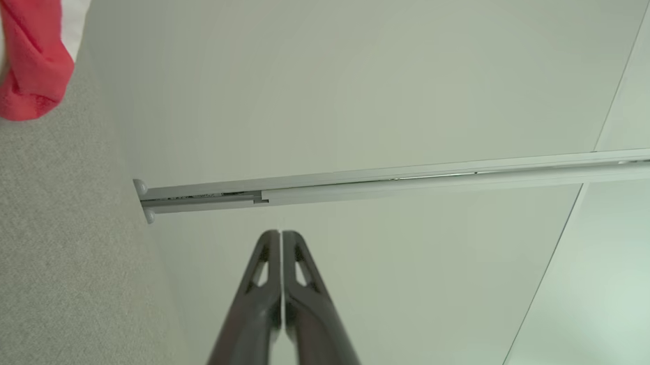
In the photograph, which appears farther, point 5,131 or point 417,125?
point 417,125

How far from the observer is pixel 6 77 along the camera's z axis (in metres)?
0.14

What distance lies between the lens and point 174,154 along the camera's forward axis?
0.63 m

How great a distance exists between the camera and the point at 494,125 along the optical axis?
2.170 ft

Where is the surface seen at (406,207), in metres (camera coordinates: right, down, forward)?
(0.166, 0.051, 0.721)

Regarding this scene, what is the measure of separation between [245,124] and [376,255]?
0.40 m

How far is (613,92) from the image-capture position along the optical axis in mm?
651

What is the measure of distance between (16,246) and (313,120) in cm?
49.9

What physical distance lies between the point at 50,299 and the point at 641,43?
2.884 feet

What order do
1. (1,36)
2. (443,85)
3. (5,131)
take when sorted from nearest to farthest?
(1,36) < (5,131) < (443,85)

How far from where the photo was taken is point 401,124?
0.64m

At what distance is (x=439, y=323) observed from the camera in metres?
0.88

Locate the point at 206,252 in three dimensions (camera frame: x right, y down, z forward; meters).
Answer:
(-0.256, 0.153, 0.720)

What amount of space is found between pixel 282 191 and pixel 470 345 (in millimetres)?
677

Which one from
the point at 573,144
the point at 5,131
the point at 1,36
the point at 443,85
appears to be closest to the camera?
the point at 1,36

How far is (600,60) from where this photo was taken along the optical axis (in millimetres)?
626

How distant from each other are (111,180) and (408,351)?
2.869 feet

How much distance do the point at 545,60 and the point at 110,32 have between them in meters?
0.73

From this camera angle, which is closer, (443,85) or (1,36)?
(1,36)

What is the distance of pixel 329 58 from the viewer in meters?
0.58

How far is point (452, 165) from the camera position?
2.246 ft

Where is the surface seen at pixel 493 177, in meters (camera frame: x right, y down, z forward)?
(0.326, -0.008, 0.702)
